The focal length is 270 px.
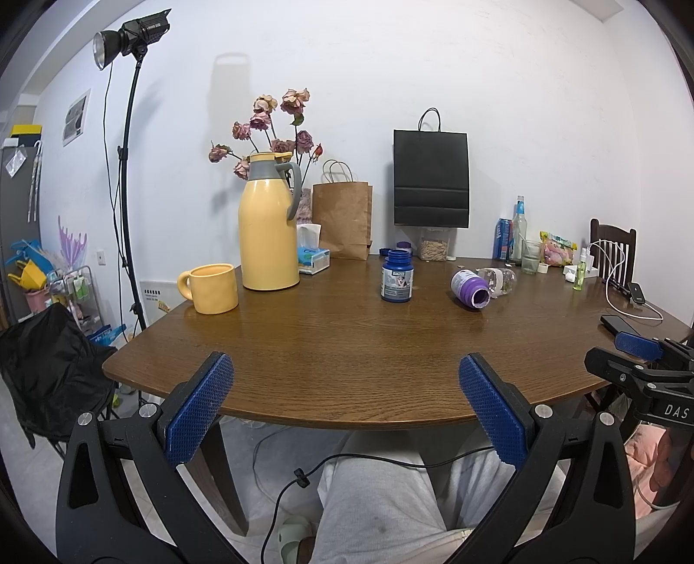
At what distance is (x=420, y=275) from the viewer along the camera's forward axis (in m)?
0.732

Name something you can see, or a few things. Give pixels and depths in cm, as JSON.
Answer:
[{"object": "brown table", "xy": [347, 347], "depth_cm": 37.5}, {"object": "yellow mug", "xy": [212, 289], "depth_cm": 45.3}, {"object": "purple cup-like bottle", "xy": [470, 290], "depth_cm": 47.7}, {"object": "yellow jug", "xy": [270, 234], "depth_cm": 55.8}]

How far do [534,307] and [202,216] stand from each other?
121.0cm

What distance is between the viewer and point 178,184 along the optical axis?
97.6 centimetres

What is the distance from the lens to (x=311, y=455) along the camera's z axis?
85.5cm

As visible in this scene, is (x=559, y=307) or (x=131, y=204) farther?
(x=131, y=204)

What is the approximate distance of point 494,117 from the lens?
809 mm

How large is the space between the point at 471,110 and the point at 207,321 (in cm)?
111.6

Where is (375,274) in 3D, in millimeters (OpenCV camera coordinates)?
(83, -9, 728)

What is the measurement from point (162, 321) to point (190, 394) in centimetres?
46.1

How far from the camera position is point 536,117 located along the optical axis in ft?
2.555

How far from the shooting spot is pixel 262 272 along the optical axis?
578 mm

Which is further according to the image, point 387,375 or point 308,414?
point 387,375

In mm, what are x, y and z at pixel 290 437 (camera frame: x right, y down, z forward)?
(-225, 652, 941)

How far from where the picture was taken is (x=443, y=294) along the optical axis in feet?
1.906

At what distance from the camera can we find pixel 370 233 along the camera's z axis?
3.111 ft

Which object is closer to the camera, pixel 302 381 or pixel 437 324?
pixel 302 381

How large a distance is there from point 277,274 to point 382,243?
1.713ft
